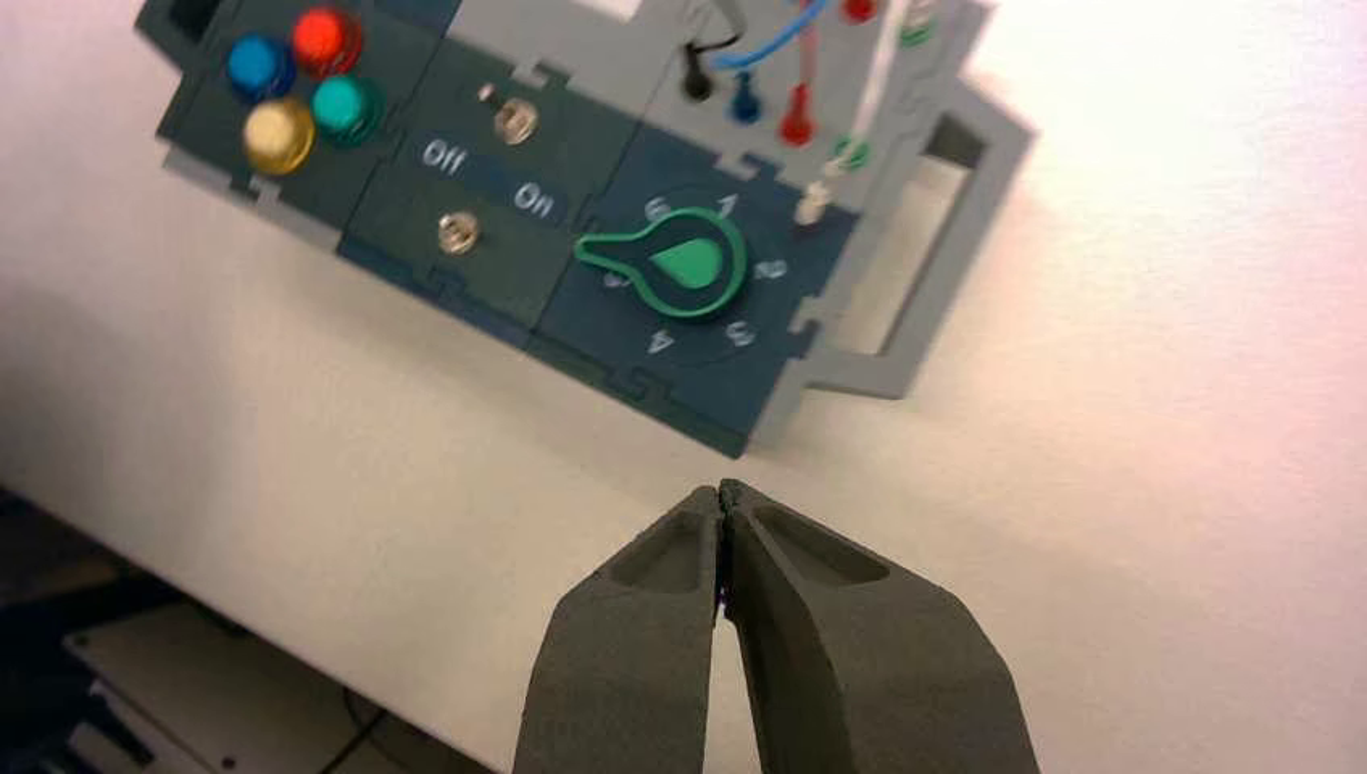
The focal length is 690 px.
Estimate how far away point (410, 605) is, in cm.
38.0
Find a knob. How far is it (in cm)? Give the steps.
Pixel: (685, 263)
Opposite edges: (653, 224), (678, 316)
Size in pixels = sqrt((678 - 653)**2 + (316 - 224)**2) = 95 px
Real size ~ 3.7 cm
Depth = focal length * real size / size in pixels = 690 * 3.7 / 95 = 26.9 cm
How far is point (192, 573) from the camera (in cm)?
39.8
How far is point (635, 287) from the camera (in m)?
0.283
